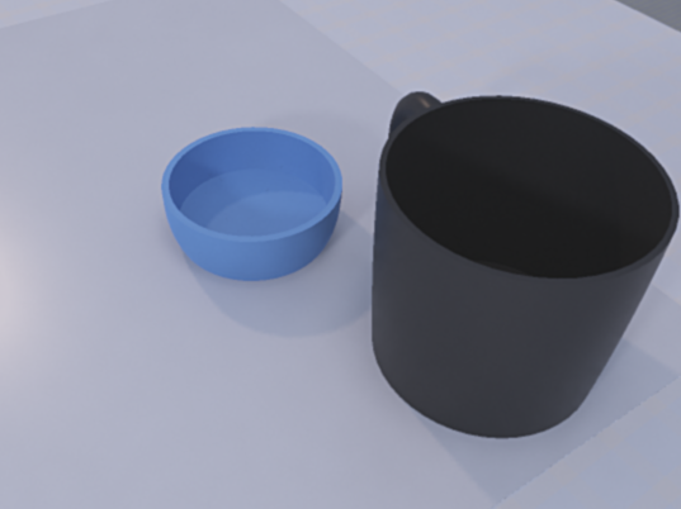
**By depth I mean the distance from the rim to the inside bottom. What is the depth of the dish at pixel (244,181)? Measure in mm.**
about 18 mm

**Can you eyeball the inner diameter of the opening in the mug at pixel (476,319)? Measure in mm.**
about 75 mm

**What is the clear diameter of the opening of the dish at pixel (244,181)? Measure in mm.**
about 60 mm

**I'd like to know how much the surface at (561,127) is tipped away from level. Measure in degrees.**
about 90 degrees

